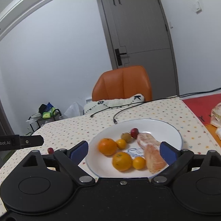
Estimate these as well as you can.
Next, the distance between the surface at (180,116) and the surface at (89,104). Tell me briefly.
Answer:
Estimated: 71.6 cm.
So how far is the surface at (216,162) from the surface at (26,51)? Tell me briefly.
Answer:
About 245.0 cm.
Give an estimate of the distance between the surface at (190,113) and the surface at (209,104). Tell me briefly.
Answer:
About 12.4 cm apart.
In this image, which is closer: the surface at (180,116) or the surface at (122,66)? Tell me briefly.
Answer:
the surface at (180,116)
